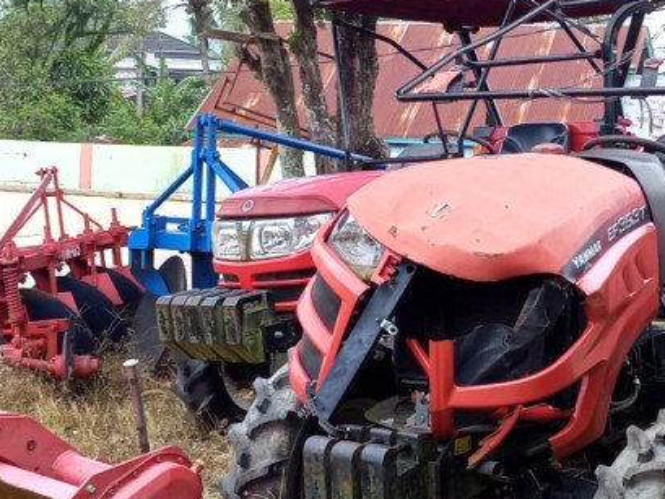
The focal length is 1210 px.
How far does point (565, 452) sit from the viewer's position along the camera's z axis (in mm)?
3261

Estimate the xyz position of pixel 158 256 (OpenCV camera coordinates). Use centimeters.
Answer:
(-184, 7, 1284)

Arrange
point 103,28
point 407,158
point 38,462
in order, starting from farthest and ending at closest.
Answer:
point 103,28, point 407,158, point 38,462

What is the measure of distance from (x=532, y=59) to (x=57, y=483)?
271 cm

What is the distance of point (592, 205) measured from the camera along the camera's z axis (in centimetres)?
322

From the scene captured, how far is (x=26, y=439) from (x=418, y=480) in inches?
52.3

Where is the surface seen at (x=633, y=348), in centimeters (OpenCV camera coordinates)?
(90, 30, 358)

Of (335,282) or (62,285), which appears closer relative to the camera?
(335,282)

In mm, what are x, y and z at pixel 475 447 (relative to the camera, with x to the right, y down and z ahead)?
(375, 520, 3148)

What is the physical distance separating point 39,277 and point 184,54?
198ft

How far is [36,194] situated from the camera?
6.96 meters

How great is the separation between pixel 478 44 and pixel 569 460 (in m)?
1.67

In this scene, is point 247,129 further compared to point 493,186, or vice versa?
point 247,129

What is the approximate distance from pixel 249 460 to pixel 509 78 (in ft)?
21.6

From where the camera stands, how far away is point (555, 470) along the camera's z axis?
10.9ft

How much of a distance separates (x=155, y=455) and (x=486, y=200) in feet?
3.68

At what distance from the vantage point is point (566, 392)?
3240 mm

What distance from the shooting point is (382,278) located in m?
3.15

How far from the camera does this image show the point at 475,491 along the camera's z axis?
10.4 feet

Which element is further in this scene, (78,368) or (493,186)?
(78,368)

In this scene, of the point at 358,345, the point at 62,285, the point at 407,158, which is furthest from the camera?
the point at 62,285

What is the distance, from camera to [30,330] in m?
6.44

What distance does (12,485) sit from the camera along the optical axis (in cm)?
344
